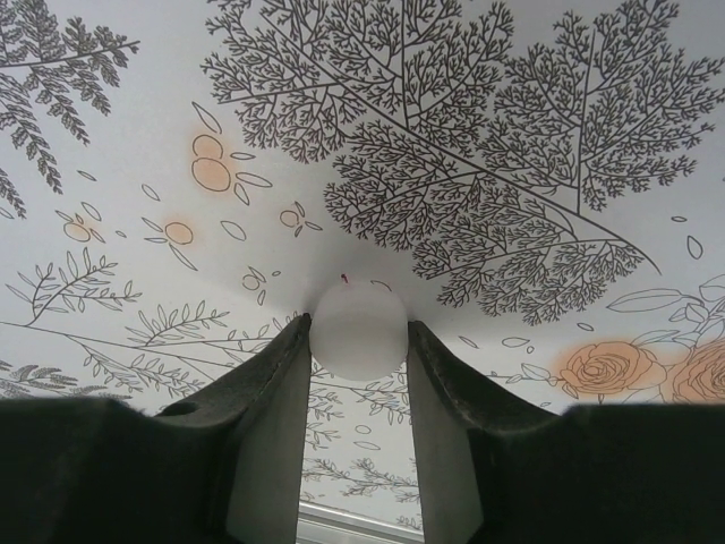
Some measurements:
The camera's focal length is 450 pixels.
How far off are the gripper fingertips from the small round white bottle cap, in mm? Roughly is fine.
14
